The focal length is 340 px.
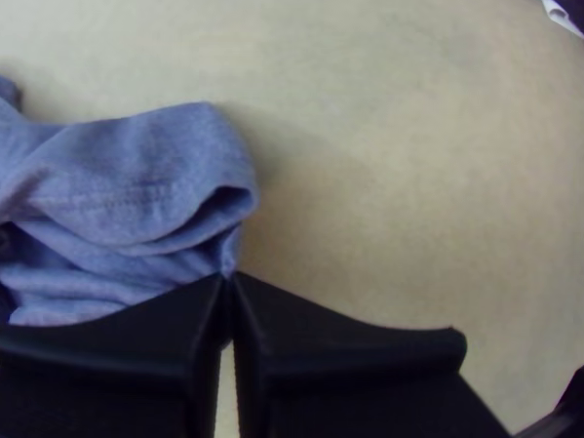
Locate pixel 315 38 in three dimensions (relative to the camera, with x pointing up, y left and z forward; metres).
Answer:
(0.098, -0.016, 0.165)

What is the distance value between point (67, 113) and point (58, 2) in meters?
0.128

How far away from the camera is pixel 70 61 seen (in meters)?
0.181

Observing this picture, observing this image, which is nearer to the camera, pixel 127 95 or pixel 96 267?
pixel 96 267

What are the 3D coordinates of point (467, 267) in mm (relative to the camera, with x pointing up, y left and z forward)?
(-25, -88, 149)

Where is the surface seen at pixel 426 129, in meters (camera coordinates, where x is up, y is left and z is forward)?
(0.043, -0.070, 0.156)

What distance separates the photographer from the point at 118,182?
12.1 cm

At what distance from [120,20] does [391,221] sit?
0.705 ft

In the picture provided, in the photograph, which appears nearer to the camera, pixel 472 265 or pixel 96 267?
pixel 96 267

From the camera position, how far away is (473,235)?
150 millimetres

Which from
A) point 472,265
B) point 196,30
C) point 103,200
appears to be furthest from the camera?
point 196,30

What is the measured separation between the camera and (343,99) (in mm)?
161

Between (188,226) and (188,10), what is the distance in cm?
14.5

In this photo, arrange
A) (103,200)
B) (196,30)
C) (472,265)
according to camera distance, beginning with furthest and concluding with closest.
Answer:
(196,30) → (472,265) → (103,200)

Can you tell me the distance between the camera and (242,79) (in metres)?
0.167

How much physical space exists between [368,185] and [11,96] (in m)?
0.257

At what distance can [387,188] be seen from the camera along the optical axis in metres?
0.156

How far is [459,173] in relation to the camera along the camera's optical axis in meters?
0.153

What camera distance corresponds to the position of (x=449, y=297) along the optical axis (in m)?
0.149

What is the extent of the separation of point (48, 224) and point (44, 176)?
25 millimetres

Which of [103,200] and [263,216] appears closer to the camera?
[103,200]

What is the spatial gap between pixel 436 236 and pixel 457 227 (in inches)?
0.50

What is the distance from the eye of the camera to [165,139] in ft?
0.440
